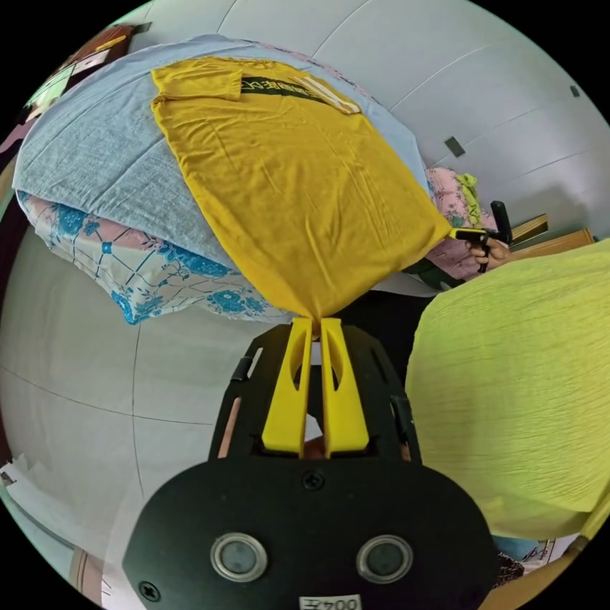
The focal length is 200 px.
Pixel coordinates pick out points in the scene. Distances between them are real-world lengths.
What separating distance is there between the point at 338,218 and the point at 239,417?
305mm

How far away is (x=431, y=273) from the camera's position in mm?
1783

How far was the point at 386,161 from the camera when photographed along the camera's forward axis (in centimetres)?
43.8

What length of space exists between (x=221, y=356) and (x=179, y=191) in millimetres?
893

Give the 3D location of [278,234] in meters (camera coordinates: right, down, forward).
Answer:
(-0.033, -0.088, 0.243)

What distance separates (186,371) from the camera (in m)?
0.867

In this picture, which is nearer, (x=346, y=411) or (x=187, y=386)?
(x=346, y=411)

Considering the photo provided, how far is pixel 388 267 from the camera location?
1.110 feet

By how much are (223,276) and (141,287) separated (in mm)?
106

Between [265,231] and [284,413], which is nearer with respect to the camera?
[284,413]

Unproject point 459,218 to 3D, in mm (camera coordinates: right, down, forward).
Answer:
(1024, -603, 1051)

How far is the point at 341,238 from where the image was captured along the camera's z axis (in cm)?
29.2

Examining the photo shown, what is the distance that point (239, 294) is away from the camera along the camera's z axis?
384 mm

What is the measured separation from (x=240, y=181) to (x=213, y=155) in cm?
6.4

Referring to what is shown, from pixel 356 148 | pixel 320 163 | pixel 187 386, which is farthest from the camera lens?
pixel 187 386

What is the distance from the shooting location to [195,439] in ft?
2.675

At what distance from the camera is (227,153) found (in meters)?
0.233

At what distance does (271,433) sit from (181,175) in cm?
29.3

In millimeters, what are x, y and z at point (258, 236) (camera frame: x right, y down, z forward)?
(-55, -81, 227)

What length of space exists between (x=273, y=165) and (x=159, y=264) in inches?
8.37

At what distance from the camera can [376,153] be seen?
425 mm

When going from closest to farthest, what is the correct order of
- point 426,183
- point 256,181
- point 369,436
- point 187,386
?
point 369,436 < point 256,181 < point 426,183 < point 187,386

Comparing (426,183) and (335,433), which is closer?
(335,433)
